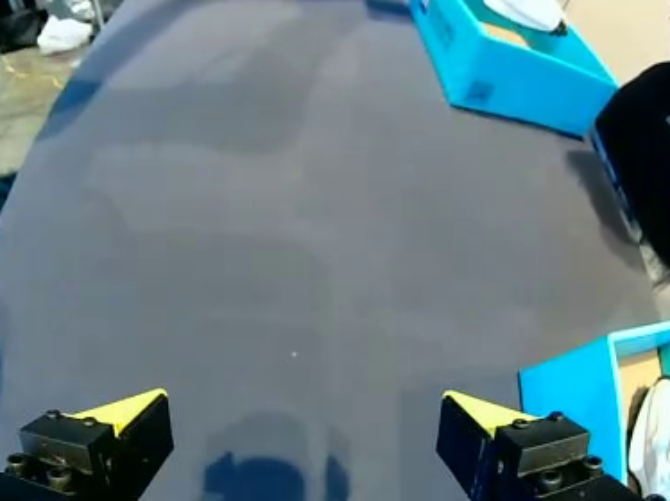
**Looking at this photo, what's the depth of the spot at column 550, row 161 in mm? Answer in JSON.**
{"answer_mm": 539}

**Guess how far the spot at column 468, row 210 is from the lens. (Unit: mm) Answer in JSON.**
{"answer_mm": 459}

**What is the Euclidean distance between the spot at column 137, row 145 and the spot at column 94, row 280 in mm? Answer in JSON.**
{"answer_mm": 192}

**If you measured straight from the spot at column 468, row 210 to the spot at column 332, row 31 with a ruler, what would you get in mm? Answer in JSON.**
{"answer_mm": 421}

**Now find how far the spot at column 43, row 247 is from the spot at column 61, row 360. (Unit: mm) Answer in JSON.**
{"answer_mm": 143}

